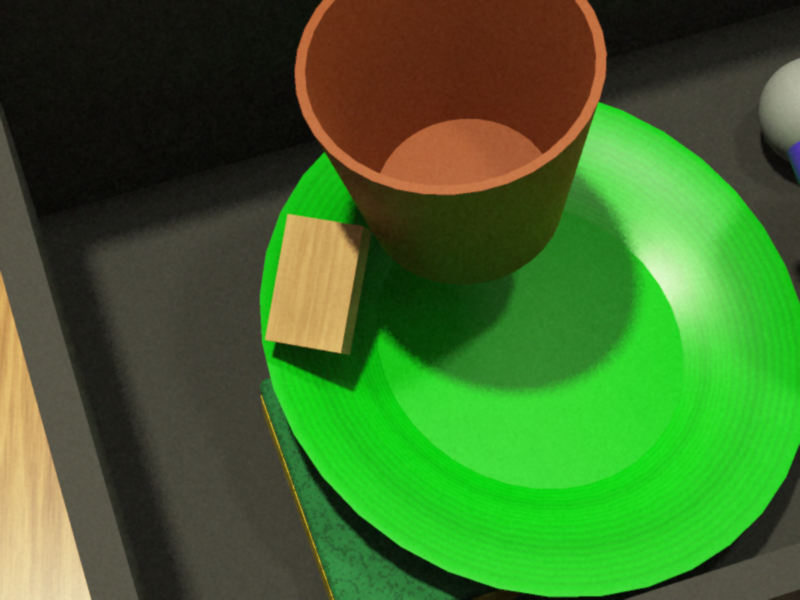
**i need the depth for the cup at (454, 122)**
64.8 centimeters.

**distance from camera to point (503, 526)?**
61.9 centimeters.

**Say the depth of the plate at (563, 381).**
65.5 centimeters.

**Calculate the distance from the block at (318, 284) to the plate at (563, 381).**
9.6 centimeters.

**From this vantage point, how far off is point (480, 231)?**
58.0 centimeters.

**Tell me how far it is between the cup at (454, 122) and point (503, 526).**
13.4 centimeters.

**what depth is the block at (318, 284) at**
61.2 centimeters.

